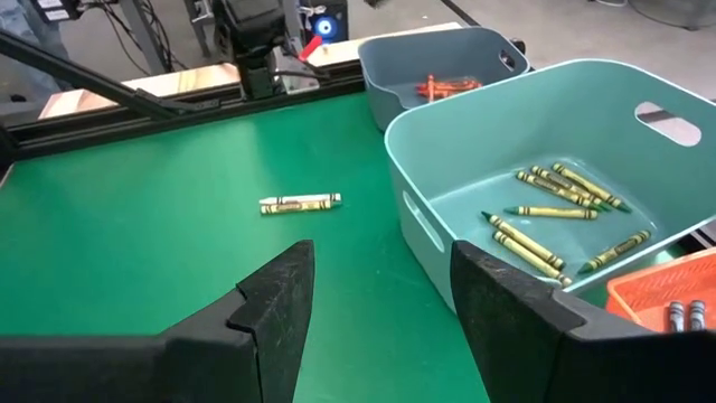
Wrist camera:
the point at [399, 35] camera range (cm) = 51.3
the point at [545, 137] camera range (cm) = 41.5
the point at [444, 335] camera range (cm) = 30.5
